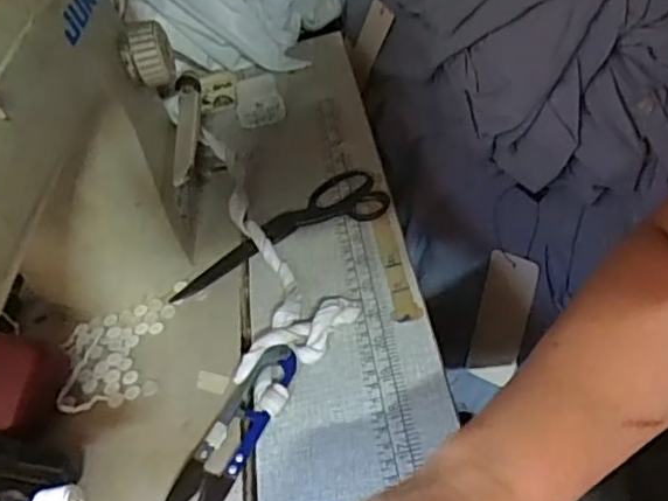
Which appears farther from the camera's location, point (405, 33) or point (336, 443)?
point (405, 33)

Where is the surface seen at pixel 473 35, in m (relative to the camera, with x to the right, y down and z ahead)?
(0.124, -0.190, 0.601)

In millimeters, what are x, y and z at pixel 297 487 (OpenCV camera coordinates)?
(-19, 123, 355)

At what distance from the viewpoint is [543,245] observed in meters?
0.572

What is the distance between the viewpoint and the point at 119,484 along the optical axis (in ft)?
1.252

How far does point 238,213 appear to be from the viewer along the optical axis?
19.90 inches

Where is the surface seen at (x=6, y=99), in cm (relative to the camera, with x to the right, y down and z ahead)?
(-14.7, -6.8, 31.4)

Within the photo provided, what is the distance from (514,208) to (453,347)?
14.4 cm

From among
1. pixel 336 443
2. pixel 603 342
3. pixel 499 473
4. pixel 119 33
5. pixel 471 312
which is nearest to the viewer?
pixel 499 473

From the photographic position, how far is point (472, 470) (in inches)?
10.22

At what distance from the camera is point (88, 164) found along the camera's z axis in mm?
409

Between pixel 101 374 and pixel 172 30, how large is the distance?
383 mm

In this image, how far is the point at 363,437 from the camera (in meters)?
0.367

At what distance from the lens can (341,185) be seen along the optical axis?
536mm

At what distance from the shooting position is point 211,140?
1.850 feet

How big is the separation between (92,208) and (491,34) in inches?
14.14

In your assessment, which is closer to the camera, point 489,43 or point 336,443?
point 336,443

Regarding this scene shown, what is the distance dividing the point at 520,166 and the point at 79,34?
0.359 m

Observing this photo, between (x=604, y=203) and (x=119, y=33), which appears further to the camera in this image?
(x=604, y=203)

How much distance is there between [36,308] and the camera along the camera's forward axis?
500 millimetres

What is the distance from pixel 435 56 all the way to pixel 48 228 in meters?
0.394

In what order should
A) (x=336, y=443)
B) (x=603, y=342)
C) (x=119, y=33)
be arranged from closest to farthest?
(x=603, y=342) → (x=336, y=443) → (x=119, y=33)

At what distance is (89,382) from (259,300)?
4.69 inches
